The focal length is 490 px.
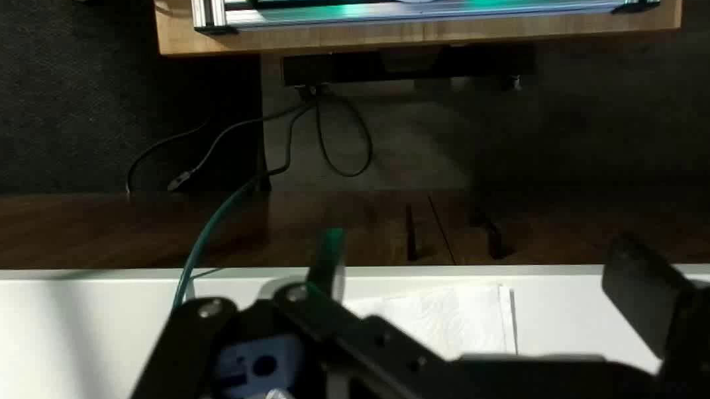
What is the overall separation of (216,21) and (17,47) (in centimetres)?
126.0

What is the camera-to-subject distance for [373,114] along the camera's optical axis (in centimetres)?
143.5

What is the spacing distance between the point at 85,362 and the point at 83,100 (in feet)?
3.844

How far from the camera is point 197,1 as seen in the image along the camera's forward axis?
22.06 inches

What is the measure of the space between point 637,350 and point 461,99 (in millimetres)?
1012

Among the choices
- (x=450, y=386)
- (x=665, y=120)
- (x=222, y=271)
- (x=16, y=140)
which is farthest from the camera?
(x=16, y=140)

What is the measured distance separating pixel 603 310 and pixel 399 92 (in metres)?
1.029

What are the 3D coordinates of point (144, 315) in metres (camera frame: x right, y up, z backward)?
(-0.224, -0.125, -0.536)

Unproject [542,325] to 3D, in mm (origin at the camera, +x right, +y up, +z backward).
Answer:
(195, -132, -495)

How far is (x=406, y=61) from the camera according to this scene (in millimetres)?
1266

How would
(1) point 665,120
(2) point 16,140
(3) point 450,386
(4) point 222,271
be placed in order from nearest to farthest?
(3) point 450,386 < (4) point 222,271 < (1) point 665,120 < (2) point 16,140

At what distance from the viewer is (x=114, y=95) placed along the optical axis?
4.868ft

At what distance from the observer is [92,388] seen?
1.819 feet

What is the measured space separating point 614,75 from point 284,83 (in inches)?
36.47

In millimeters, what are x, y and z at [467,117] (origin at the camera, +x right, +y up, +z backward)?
(331, 240, -1402)

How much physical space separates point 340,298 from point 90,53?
1588mm

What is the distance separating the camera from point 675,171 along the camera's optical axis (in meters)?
1.354

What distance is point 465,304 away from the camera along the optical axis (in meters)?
0.499

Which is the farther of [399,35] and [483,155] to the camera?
[483,155]

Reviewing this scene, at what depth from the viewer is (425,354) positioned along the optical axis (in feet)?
0.290

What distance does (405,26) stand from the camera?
0.564 meters

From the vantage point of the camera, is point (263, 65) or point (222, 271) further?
point (263, 65)

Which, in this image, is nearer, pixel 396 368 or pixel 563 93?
pixel 396 368
